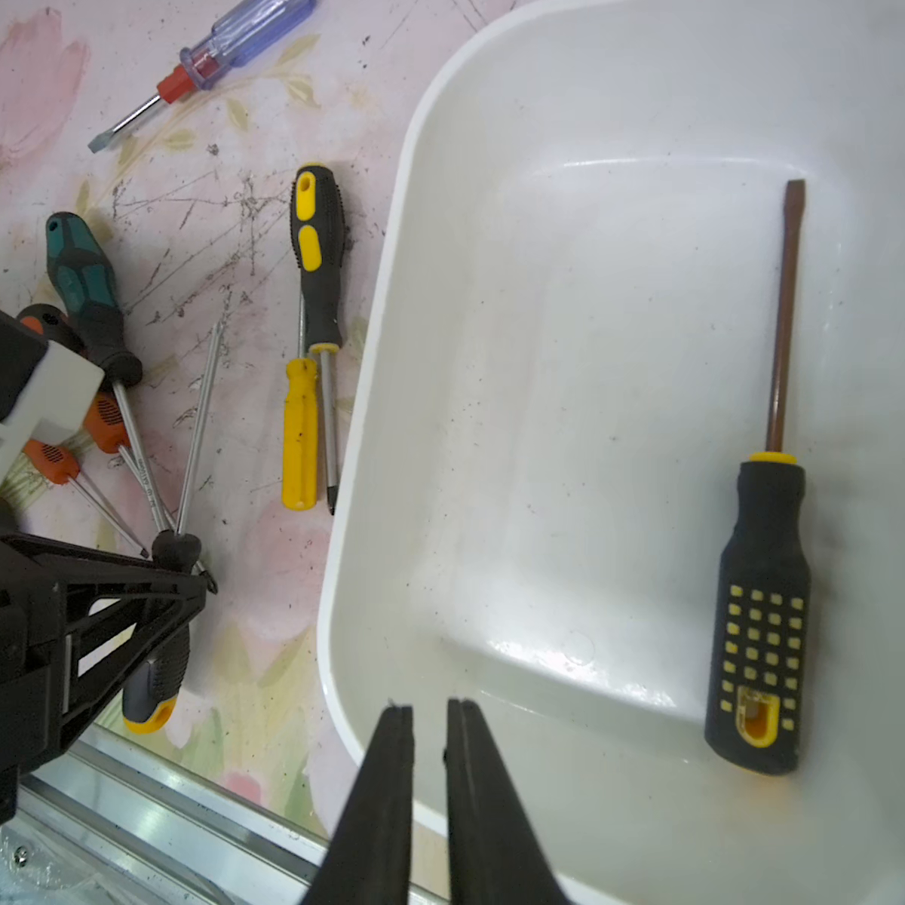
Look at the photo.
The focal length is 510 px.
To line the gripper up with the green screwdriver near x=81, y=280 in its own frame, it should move 19.8 cm to the left and 3.6 cm up.
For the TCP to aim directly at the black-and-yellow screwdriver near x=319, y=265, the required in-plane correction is 5.2 cm to the left and 5.0 cm up.
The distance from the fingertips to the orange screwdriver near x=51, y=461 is 30.6 cm.
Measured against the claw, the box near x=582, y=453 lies right.
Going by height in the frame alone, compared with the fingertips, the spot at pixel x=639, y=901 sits lower.
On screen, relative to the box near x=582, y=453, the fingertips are lower.
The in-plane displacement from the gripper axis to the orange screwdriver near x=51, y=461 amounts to 22.4 cm to the left and 5.7 cm down.
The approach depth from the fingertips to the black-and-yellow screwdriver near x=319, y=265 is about 18.9 cm.
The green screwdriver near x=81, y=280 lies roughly 30.7 cm from the fingertips.
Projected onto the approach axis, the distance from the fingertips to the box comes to 12.3 cm.
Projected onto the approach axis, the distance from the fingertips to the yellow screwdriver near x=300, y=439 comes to 15.3 cm.
